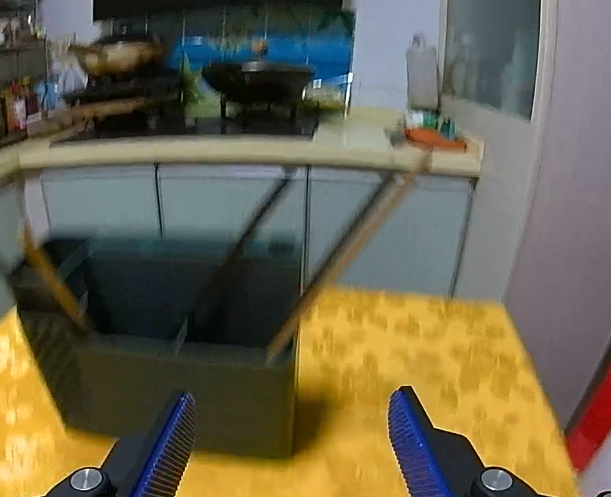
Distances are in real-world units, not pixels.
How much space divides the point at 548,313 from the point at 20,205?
1340 mm

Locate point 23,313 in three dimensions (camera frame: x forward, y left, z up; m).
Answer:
(0.256, 0.205, -0.042)

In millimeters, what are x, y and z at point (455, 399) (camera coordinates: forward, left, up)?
(373, -147, -143)

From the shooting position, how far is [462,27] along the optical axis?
3.475 ft

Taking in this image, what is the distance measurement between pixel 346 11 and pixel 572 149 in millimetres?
958

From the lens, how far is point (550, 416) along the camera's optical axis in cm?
34.3

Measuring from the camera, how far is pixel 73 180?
3.222 ft

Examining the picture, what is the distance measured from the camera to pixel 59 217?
102.9cm

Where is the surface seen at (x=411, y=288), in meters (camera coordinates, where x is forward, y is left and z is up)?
(1.044, -0.269, -0.098)

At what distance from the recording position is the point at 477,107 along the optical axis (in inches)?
36.99

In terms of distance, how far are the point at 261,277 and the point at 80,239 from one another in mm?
157

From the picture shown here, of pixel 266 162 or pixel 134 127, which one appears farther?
pixel 134 127

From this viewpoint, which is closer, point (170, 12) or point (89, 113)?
point (89, 113)

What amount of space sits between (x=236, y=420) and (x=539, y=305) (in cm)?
67.5

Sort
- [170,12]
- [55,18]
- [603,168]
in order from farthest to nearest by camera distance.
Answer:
[55,18], [170,12], [603,168]

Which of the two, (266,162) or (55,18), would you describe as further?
(55,18)

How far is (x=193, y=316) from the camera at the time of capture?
0.938 feet

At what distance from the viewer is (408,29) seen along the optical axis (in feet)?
4.175

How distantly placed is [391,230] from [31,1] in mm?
1552

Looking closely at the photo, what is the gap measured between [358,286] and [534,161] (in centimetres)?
55.0

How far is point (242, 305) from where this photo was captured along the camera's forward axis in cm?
28.6

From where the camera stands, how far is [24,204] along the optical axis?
101.9 cm

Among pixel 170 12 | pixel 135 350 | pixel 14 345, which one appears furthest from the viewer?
pixel 170 12
